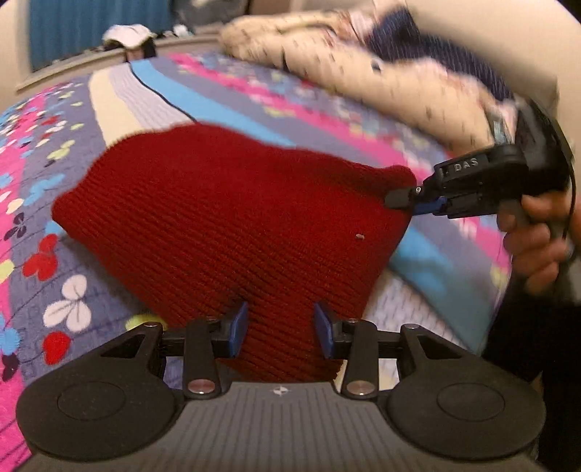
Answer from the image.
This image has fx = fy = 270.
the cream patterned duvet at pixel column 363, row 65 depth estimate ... 734 millimetres
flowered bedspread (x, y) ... column 73, row 153
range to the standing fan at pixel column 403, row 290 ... not in frame
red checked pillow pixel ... no red checked pillow visible
